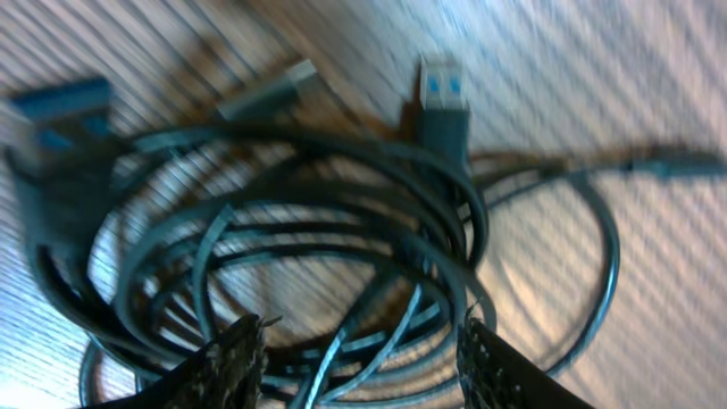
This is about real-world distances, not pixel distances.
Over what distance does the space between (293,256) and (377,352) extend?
5.5 cm

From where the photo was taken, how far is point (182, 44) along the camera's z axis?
9.7 cm

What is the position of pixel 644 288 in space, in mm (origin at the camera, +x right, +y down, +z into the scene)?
(124, 37, 162)

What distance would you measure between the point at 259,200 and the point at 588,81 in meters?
0.111

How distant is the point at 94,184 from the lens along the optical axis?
107 millimetres

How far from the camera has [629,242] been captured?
0.149 meters

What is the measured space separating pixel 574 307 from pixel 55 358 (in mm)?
207

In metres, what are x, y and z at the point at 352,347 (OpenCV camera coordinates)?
(-0.005, 0.057, 0.147)

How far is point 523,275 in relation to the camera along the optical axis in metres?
0.148

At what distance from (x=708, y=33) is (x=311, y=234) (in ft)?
0.466

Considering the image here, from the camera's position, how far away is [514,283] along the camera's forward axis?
0.490 ft

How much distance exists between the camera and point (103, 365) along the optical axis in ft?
0.454

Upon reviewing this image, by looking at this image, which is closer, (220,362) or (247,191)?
(220,362)

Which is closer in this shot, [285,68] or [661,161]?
[285,68]

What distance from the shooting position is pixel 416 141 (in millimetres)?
115

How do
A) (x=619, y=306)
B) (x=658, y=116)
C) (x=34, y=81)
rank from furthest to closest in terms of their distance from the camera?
(x=619, y=306) > (x=658, y=116) > (x=34, y=81)

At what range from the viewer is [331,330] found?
14.6 centimetres

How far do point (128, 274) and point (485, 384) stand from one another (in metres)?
0.109

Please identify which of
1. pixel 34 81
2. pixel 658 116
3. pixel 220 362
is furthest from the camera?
pixel 658 116

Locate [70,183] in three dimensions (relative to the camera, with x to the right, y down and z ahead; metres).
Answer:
(-0.085, -0.006, 0.106)

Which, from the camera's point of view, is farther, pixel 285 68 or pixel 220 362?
pixel 285 68

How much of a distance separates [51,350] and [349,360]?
109 millimetres

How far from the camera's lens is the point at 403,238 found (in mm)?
119
